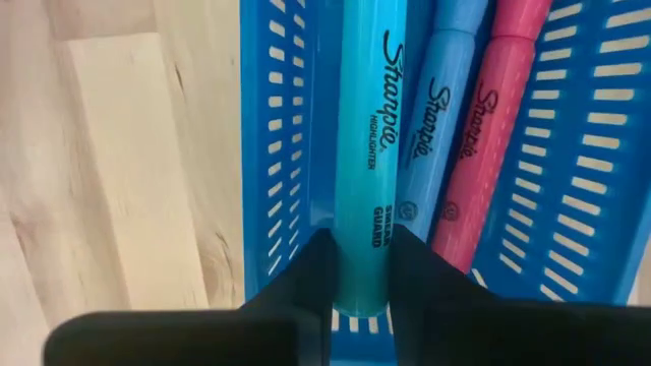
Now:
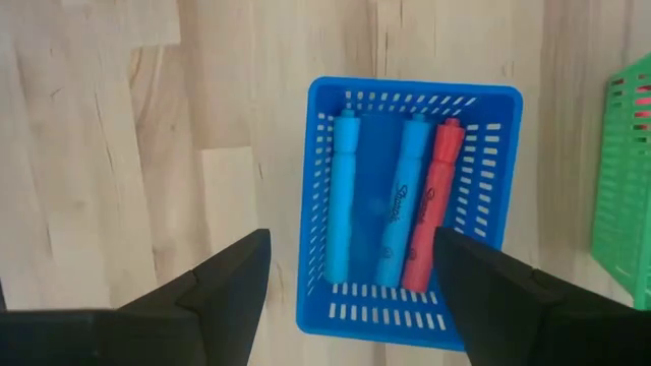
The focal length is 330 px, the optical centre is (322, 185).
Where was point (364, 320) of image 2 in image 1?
[374, 333]
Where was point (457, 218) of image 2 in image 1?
[528, 146]
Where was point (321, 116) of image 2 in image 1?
out of view
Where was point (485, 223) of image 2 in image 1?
[618, 144]
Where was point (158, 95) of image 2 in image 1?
out of view
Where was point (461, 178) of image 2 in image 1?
[542, 73]
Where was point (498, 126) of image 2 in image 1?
out of view
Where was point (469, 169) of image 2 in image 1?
[566, 50]
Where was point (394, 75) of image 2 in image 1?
out of view
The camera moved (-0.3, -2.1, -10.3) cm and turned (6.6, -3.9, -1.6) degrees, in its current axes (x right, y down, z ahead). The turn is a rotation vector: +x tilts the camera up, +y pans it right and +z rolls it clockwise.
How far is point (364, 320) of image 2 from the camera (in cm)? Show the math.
In image 1: (374, 333)
Lens distortion: small
Without the rotation = (374, 333) rotated by (-6.6, 3.9, 1.6) degrees = (396, 386)
Shift in y = 386 - 320 = 66 px
Pixels from centre = 386 - 185 = 201 px
Depth = (focal length · move down - pixels from centre · move ahead) / shift = (330 · (-2.1) - 201 · (-10.3)) / 66 = (-693 - (-2070.3)) / 66 = 1377.3 / 66 = 20.9 cm
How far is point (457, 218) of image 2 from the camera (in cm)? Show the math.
In image 1: (528, 146)
Lens distortion: small
Without the rotation = (528, 146) rotated by (-6.6, 3.9, 1.6) degrees = (560, 190)
Shift in x = 560 - 457 = 103 px
Pixels from centre = 560 - 322 = 238 px
Depth = (focal length · move right - pixels from centre · move ahead) / shift = (330 · (-0.3) - 238 · (-10.3)) / 103 = (-99 - (-2451.4)) / 103 = 2352.4 / 103 = 22.8 cm
